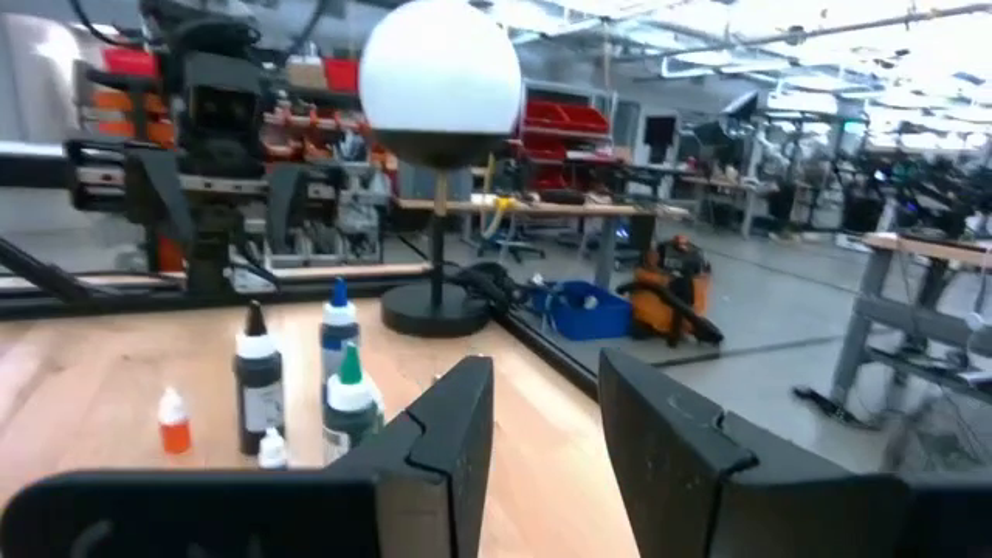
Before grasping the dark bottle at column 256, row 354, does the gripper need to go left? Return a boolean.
true
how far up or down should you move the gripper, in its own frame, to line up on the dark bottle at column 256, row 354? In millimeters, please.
down by 127
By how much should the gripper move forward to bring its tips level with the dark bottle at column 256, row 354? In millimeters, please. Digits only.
237
